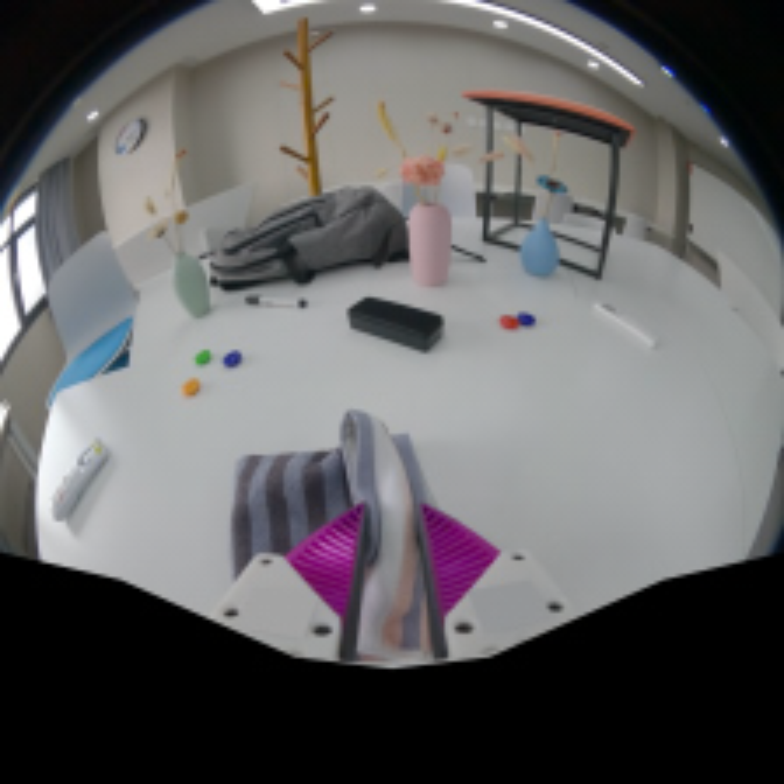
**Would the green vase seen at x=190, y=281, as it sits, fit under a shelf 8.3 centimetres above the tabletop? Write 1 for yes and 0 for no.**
0

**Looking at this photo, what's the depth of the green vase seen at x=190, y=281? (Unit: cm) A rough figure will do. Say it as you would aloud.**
forty-seven centimetres

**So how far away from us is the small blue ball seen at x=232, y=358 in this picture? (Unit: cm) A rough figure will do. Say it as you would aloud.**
thirty-nine centimetres

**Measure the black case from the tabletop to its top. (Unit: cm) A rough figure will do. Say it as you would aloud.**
three centimetres

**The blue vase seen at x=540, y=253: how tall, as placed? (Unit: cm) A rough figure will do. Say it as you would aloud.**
eleven centimetres

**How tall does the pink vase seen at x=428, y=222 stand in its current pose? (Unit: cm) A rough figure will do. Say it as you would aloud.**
fifteen centimetres

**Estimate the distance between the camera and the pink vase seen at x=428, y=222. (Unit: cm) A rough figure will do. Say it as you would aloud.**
forty-five centimetres

